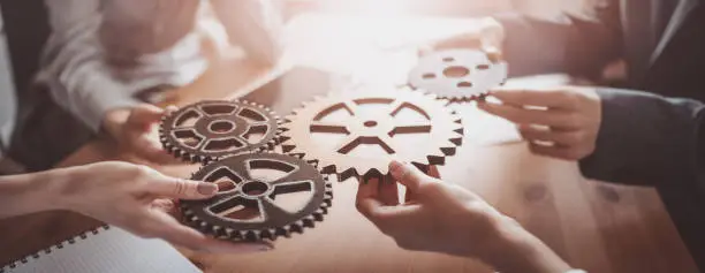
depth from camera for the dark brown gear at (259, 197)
33.1 inches.
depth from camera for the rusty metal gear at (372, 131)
36.9 inches.
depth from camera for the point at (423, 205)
34.6 inches.
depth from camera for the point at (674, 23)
42.2 inches.
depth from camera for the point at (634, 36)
45.9 inches.
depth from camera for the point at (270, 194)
33.3 inches.
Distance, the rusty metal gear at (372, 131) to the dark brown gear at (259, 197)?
5.7 inches.
